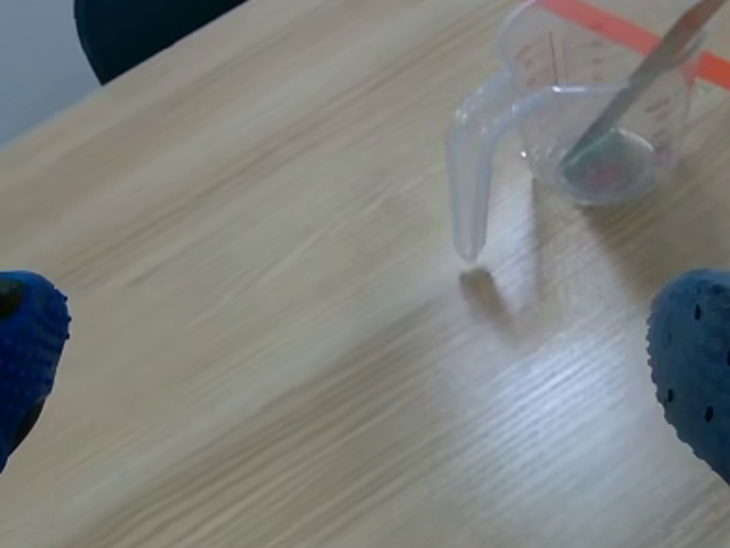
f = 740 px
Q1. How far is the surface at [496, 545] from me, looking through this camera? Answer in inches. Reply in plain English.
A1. From where the picture was taken, the surface at [496, 545] is about 11.4 inches away.

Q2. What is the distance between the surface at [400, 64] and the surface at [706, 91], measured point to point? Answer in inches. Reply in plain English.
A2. Going straight from the surface at [400, 64] to the surface at [706, 91] covers 7.8 inches.

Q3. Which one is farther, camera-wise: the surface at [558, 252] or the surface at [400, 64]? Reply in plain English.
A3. From the camera's viewpoint, the farther of the surface at [558, 252] and the surface at [400, 64] is the surface at [400, 64].

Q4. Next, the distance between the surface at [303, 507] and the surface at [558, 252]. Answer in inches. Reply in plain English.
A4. Going straight from the surface at [303, 507] to the surface at [558, 252] covers 7.0 inches.

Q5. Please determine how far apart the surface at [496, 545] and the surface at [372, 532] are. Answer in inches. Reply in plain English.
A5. As the crow flies, the surface at [496, 545] to the surface at [372, 532] is 2.0 inches.

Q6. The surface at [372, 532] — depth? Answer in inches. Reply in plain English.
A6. The camera sees the surface at [372, 532] at a depth of 12.0 inches.

